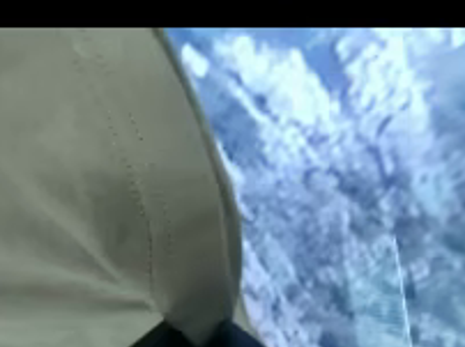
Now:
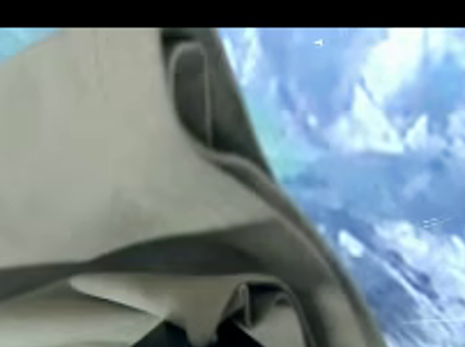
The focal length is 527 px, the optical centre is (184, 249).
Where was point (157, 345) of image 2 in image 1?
on the gripper
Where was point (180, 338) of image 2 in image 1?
on the gripper
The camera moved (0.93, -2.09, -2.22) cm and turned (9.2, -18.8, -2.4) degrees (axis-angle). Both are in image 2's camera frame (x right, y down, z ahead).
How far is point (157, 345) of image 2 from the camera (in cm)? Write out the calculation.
Match in image 1: it moves with the camera, so can't triangulate
Depth by eye: about 13.0 cm
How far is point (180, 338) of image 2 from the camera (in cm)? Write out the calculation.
Match in image 1: it moves with the camera, so can't triangulate
Depth by eye: about 13.6 cm
